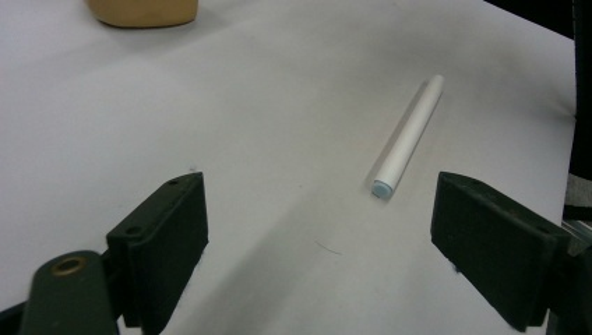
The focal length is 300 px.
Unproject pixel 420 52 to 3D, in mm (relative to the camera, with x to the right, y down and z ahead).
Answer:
(126, -117, 305)

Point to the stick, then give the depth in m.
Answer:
(408, 137), 0.209 m

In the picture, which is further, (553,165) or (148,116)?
(553,165)

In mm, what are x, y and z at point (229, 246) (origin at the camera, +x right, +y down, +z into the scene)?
(-32, 38, 145)

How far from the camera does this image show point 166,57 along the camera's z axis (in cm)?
21.7

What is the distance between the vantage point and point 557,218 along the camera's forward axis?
0.20 metres

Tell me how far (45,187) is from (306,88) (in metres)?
0.17

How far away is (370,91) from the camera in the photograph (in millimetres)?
246

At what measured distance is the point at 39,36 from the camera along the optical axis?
202 millimetres

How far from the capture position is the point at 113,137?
0.17 meters

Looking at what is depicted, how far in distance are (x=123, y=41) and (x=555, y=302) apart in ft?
0.87

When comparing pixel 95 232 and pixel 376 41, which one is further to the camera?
pixel 376 41

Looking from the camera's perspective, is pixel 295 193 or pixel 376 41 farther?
pixel 376 41

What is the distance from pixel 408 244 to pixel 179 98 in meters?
0.17

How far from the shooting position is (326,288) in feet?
0.47

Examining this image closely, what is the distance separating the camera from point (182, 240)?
3.17 inches

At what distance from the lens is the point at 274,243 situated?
0.494 ft

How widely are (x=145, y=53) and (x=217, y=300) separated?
17.8 centimetres
